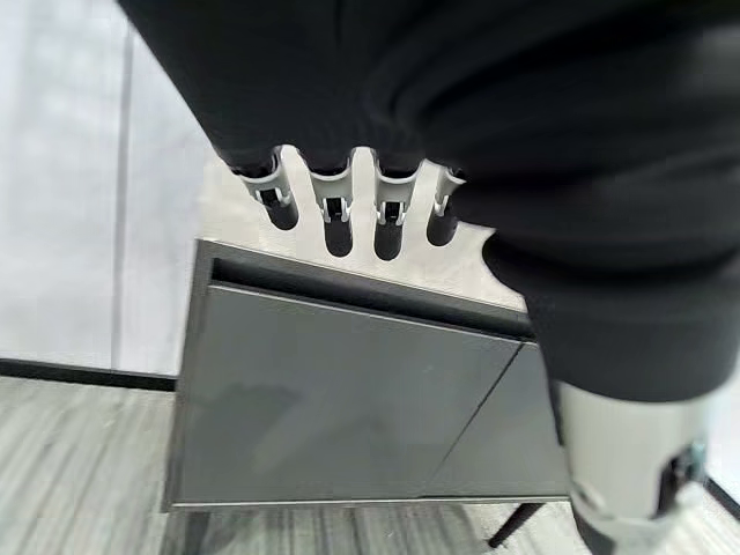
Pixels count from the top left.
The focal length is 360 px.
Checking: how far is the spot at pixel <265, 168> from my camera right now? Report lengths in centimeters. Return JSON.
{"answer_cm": 13.2}

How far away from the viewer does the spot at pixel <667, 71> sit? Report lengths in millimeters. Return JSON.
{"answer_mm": 37}

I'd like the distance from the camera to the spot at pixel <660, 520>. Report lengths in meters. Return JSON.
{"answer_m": 0.076}

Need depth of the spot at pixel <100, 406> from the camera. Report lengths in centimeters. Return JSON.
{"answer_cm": 79.2}

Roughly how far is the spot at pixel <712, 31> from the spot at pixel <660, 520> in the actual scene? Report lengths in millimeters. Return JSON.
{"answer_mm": 90}

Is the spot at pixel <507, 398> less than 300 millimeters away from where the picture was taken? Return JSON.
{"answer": false}

